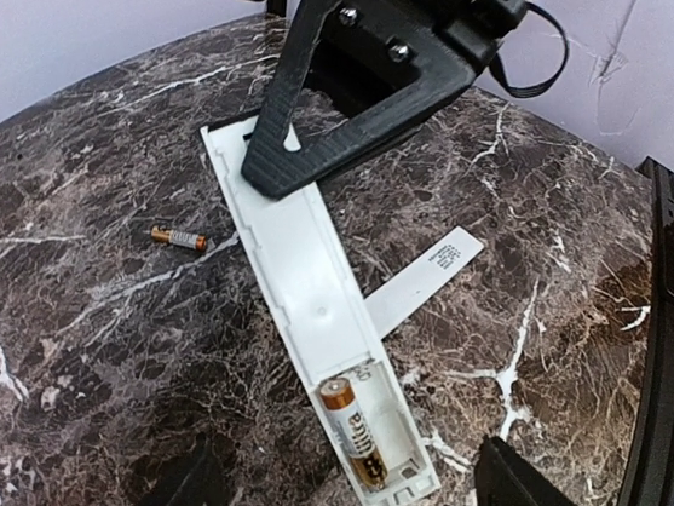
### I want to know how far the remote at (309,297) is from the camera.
129 mm

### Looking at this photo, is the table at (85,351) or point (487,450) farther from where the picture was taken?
the table at (85,351)

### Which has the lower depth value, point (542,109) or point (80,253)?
point (80,253)

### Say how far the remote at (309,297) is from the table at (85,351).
188 mm

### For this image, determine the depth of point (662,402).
241 mm

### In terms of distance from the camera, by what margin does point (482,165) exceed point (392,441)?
272 mm

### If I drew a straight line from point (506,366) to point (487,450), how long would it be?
189 mm

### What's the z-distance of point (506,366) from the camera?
257 mm

